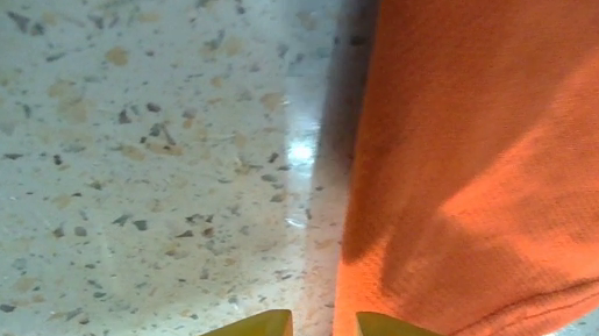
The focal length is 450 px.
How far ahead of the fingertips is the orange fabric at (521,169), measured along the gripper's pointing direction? 18 millimetres
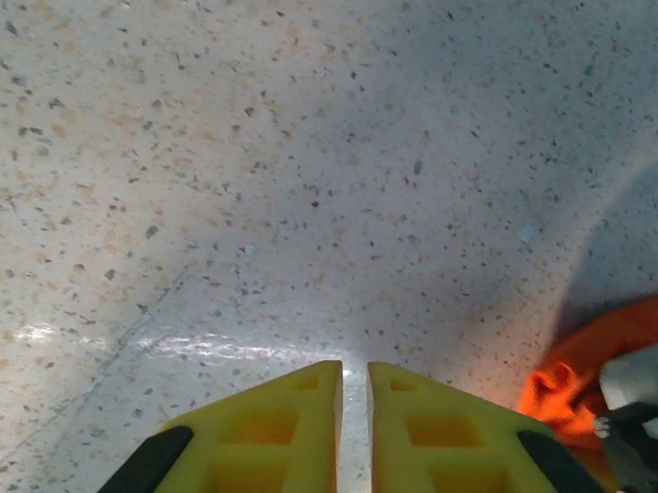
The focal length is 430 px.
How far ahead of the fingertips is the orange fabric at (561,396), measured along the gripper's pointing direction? 78 millimetres
